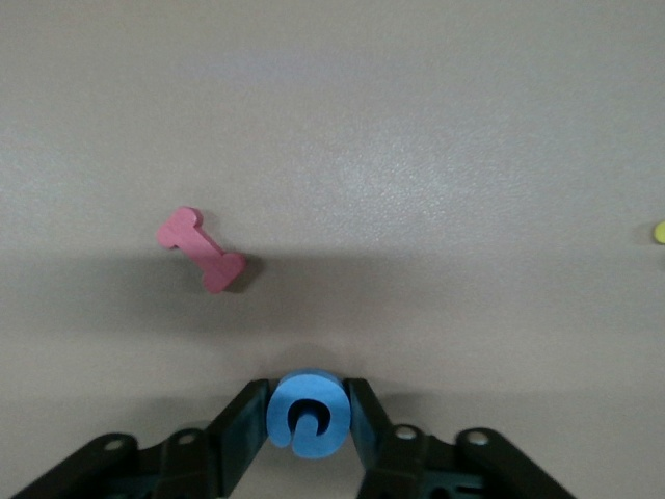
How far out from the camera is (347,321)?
0.148 m

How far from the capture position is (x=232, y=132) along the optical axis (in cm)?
14.4

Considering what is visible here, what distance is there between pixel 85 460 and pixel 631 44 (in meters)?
0.218

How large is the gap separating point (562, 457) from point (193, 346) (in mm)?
144

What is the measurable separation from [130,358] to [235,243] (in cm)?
5.7

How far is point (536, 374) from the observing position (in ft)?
0.489

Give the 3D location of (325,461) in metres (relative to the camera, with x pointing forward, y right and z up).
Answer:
(0.151, -0.004, -0.079)

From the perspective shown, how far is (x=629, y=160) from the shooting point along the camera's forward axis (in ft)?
0.477

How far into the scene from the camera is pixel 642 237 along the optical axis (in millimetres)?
147

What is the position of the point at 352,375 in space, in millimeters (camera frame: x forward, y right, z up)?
(149, 7, -46)

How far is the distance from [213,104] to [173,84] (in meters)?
0.016

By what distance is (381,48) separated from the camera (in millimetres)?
143

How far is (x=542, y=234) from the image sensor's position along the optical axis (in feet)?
0.482

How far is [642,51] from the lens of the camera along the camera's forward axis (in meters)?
0.143

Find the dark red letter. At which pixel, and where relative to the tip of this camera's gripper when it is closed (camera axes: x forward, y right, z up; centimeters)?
(202, 250), offset (-2.4, -3.5, 6.0)

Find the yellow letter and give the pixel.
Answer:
[659, 232]
